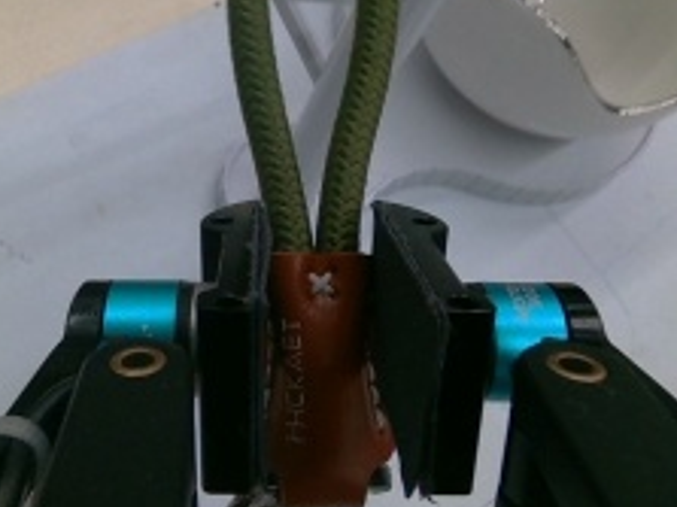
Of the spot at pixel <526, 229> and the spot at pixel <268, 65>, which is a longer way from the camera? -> The spot at pixel <526, 229>
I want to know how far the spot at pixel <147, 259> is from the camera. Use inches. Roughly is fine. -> About 10 in
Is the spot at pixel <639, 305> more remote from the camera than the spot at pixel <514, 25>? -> Yes
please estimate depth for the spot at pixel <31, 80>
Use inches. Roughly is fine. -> About 10 in
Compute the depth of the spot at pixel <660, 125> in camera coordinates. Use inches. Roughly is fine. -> About 14 in
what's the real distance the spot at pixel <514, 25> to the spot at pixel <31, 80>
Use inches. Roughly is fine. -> About 8 in
